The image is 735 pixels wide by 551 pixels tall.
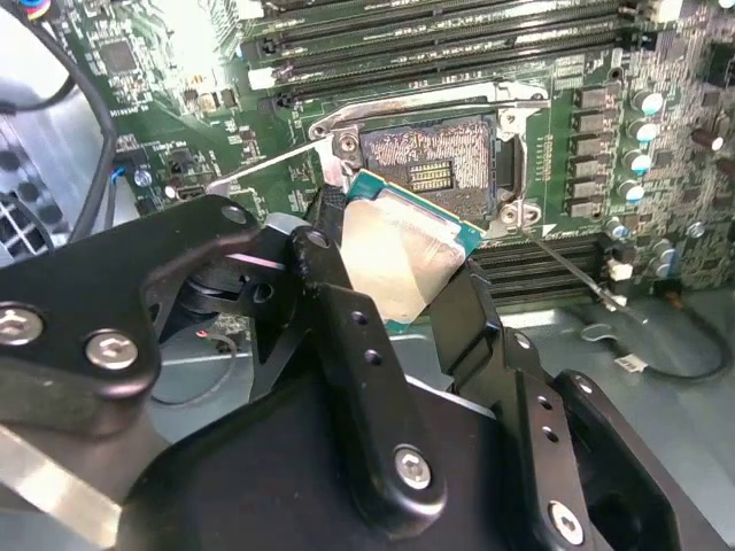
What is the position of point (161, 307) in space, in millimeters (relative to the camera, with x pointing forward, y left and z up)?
(84, 38, -6)

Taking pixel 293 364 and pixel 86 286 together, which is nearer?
pixel 86 286

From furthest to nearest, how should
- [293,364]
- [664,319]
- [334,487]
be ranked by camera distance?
[664,319] → [293,364] → [334,487]

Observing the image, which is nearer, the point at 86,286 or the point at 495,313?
the point at 86,286

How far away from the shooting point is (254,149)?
20.7 centimetres

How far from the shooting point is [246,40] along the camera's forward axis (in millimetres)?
171

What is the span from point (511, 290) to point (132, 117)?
8.03 inches

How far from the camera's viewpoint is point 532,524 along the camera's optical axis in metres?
0.064

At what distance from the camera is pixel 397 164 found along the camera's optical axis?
0.206 m

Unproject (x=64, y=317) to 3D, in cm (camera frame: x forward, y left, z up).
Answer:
(6.1, 4.0, -0.6)

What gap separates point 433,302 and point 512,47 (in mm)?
108

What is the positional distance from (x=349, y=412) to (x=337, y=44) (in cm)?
15.8

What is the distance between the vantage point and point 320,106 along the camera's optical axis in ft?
0.640

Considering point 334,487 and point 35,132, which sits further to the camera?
point 35,132

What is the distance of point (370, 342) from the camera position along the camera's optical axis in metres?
0.081

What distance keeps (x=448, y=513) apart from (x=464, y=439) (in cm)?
1.8

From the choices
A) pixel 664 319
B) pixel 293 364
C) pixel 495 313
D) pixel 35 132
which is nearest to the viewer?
pixel 293 364

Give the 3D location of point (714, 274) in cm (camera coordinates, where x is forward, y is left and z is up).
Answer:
(24.2, -18.8, -0.1)

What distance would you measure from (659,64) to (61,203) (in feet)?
0.951

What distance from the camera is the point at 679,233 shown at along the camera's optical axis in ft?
0.746

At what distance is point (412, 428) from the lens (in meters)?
0.067

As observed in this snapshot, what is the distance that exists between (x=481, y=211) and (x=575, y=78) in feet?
0.223

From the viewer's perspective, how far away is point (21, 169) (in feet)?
0.745
